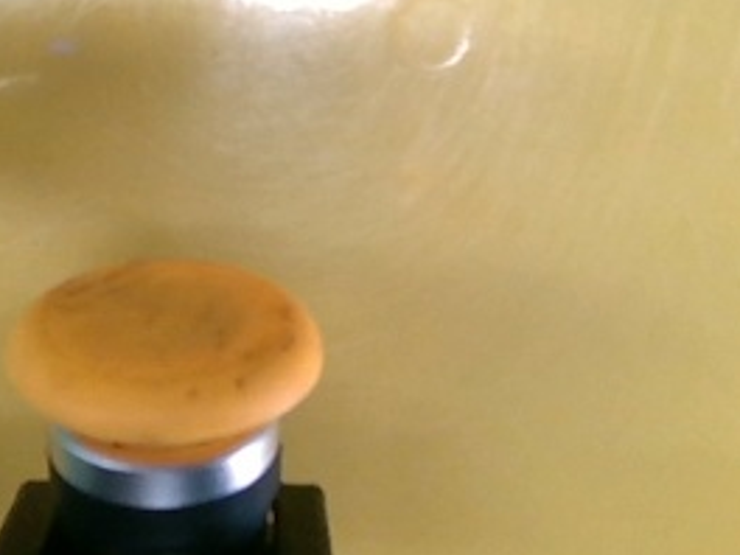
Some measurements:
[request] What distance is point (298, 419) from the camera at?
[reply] 213 mm.
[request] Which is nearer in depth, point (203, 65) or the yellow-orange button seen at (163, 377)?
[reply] The yellow-orange button seen at (163, 377).
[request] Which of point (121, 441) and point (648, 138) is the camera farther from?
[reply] Point (648, 138).
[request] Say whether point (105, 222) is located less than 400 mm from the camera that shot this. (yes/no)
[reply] Yes.
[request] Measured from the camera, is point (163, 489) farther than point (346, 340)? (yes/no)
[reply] No.
